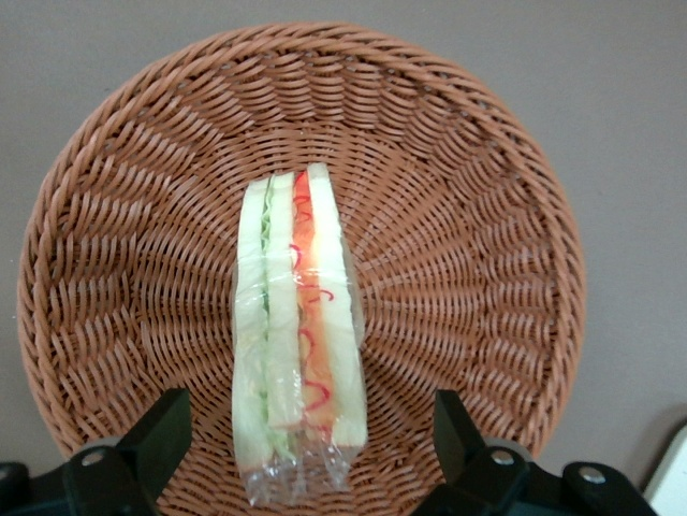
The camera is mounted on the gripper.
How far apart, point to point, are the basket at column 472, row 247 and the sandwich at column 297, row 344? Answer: Approx. 5.6 inches.
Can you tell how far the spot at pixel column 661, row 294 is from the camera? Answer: Approx. 11.1 inches.
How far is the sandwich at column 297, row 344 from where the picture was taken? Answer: Approx. 6.3 inches.
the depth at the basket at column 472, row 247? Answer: Approx. 10.1 inches.
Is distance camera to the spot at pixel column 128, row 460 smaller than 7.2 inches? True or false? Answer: True.
